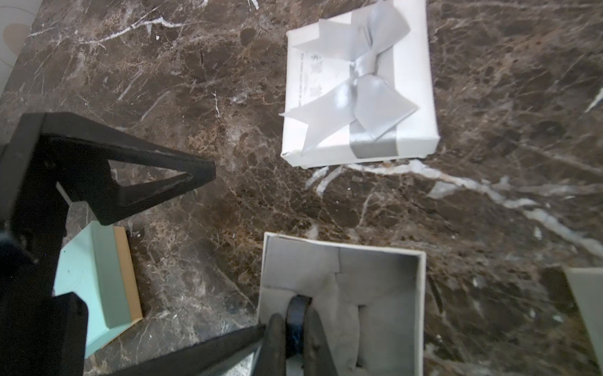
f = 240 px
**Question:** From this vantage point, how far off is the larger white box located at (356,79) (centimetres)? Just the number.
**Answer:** 11.4

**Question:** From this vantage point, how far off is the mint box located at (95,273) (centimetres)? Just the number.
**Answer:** 16.5

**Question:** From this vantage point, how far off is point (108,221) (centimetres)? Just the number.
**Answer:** 14.9

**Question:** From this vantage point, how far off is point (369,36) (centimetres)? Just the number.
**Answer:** 11.4

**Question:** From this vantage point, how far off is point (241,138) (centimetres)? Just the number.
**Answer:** 18.2

